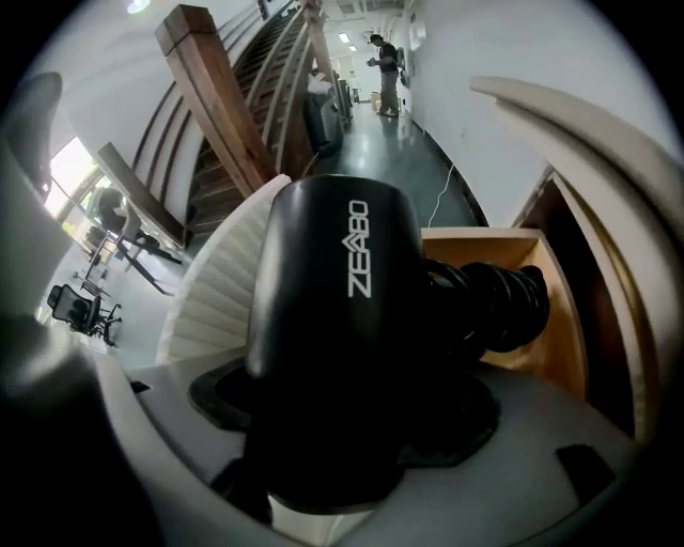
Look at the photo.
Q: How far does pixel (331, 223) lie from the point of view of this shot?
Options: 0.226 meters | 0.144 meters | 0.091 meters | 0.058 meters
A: 0.091 meters
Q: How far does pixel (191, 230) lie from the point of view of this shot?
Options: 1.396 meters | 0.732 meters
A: 1.396 meters
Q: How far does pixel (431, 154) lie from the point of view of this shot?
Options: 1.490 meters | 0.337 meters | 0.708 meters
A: 1.490 meters
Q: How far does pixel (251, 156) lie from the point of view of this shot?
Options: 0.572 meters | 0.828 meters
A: 0.572 meters
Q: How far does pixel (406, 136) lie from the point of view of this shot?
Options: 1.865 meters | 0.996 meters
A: 1.865 meters
